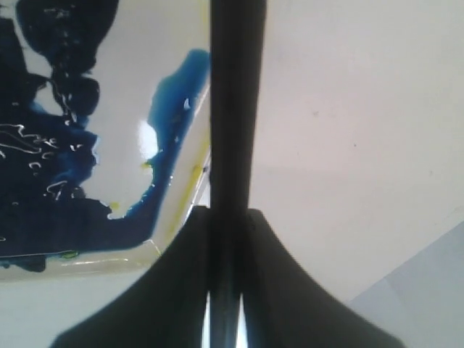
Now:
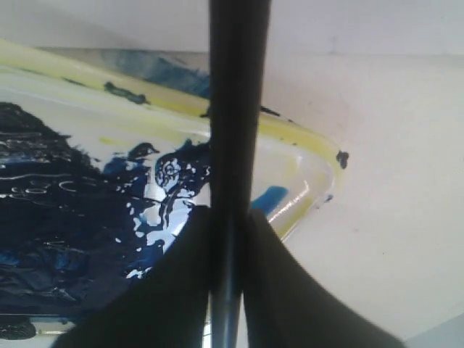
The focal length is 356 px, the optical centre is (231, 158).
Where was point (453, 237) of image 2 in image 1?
[426, 112]
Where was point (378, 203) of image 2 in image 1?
[327, 65]
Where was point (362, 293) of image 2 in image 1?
[339, 199]
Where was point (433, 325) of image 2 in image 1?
[428, 235]
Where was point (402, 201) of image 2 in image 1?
[355, 60]
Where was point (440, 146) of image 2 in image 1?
out of view
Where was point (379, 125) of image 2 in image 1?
out of view
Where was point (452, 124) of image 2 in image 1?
out of view
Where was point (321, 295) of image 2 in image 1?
on the gripper
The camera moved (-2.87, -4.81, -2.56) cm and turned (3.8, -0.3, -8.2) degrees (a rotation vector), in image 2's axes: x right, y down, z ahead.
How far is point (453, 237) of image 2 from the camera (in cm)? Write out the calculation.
Match in image 1: (426, 112)
Lens distortion: small
Corrected for the turn = (426, 112) rotated by (-3.8, 0.3, 8.2) degrees = (431, 164)
Shift in y = 164 - 237 = -73 px
Pixels from centre = 164 - 158 = 6 px
Depth = (focal length * move down - pixels from centre * move ahead) / shift = (356 * (-4.81) - 6 * (-2.56)) / (-73) = (-1712.36 - (-15.36)) / (-73) = -1697 / (-73) = 23.2 cm
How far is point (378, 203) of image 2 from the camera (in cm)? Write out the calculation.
Match in image 1: (327, 65)
Lens distortion: small
Corrected for the turn = (327, 65) rotated by (-3.8, 0.3, 8.2) degrees = (338, 104)
Shift in y = 104 - 203 = -99 px
Pixels from centre = 104 - 158 = -54 px
Depth = (focal length * move down - pixels from centre * move ahead) / shift = (356 * (-4.81) - (-54) * (-2.56)) / (-99) = (-1712.36 - 138.24) / (-99) = -1850.6 / (-99) = 18.7 cm
